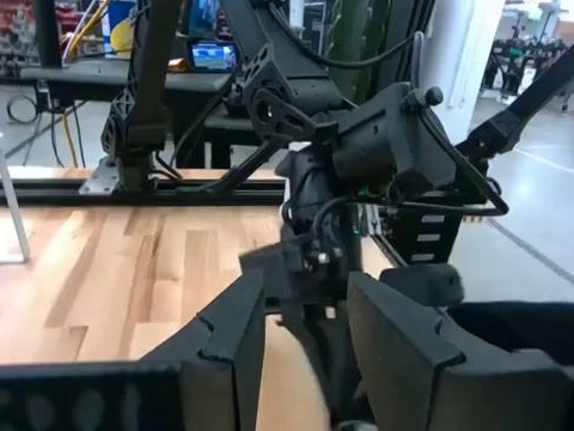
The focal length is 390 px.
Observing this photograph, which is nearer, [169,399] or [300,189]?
[169,399]

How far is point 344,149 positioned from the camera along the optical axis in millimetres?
286

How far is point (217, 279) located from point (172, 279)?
0.052 m

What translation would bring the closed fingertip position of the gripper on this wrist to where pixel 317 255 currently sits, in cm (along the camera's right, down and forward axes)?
(1.2, 0.6, 14.1)

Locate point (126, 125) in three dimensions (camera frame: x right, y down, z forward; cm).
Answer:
(-23.2, -13.0, 55.0)

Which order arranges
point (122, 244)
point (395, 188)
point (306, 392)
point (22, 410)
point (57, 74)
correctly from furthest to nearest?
point (57, 74)
point (122, 244)
point (306, 392)
point (395, 188)
point (22, 410)

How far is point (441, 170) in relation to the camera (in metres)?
0.258

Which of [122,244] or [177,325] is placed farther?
[122,244]

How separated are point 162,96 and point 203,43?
579 mm

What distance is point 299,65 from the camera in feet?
1.053

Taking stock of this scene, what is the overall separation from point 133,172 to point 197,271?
236mm

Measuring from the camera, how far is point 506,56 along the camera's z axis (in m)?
4.554

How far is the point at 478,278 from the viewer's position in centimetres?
200.3

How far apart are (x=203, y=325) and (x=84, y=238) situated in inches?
20.27

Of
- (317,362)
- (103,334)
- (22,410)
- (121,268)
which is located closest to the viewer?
(22,410)

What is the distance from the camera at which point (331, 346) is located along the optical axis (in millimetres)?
281

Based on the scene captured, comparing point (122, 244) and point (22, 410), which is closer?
point (22, 410)

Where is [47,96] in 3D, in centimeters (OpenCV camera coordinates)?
(-58.5, -29.0, 92.3)

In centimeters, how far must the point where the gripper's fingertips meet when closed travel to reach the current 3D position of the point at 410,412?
4.5

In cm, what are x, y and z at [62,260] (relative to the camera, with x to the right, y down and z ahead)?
(-27.7, 5.5, 46.8)

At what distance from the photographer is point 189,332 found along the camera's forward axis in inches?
2.70

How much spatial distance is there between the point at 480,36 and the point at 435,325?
4215mm

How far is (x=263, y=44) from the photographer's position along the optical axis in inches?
12.60

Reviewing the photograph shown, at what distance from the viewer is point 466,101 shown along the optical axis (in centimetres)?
382.9

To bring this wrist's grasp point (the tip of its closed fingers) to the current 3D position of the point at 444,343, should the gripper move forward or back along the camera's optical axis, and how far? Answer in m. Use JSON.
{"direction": "back", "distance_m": 0.043}

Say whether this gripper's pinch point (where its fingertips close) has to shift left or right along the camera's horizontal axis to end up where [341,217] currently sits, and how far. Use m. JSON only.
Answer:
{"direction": "right", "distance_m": 0.034}

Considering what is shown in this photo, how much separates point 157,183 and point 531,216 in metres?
2.894
